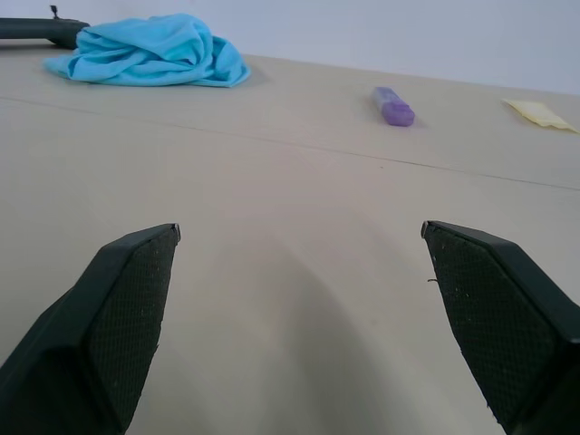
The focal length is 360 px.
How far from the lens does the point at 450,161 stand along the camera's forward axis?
27.4cm

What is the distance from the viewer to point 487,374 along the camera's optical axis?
7.2 centimetres

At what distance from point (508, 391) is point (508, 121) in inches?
16.19

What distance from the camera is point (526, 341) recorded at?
0.062 meters

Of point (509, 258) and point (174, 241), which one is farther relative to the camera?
point (174, 241)

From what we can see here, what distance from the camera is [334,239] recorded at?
172 millimetres

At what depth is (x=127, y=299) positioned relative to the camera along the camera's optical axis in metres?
0.069

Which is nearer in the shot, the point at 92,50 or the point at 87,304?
the point at 87,304

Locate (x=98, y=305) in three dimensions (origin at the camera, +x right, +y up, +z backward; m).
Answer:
(-0.032, -0.015, -0.060)

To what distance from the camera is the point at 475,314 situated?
0.252ft

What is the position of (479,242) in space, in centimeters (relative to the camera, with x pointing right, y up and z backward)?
(4.1, -0.6, -7.7)

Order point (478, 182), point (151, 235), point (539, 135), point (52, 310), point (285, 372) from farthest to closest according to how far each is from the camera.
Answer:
point (539, 135)
point (478, 182)
point (285, 372)
point (151, 235)
point (52, 310)

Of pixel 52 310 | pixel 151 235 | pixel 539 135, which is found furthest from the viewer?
pixel 539 135

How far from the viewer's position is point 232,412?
3.75 inches

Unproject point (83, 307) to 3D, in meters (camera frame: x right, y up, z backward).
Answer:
(-0.034, -0.016, -0.060)

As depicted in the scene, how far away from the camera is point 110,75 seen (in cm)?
39.5

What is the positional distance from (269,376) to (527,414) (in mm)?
68

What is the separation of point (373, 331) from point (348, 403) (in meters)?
0.029

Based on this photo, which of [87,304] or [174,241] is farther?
[174,241]

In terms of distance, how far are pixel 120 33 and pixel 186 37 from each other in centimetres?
7.2

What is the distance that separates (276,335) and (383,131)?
0.254m

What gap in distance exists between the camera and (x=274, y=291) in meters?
0.139
